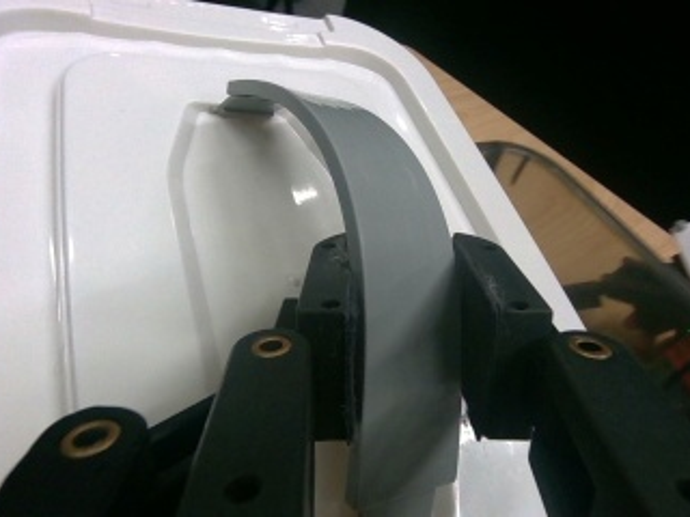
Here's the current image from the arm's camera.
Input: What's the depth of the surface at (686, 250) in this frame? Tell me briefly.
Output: Depth: 10.5 in.
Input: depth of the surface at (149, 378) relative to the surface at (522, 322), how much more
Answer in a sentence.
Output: It's 1.4 in farther away.
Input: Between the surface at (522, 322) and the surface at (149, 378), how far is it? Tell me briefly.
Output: Estimated: 3.2 in.
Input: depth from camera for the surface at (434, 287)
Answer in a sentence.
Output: It's 3.3 in away.
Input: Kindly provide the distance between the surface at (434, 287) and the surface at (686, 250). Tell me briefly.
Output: Looks like 10.3 in.
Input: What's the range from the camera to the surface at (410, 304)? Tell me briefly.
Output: Somewhere near 3.2 in.
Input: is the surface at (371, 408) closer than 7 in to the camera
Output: Yes.
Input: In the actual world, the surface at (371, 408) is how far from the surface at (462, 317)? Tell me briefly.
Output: approx 0.9 in
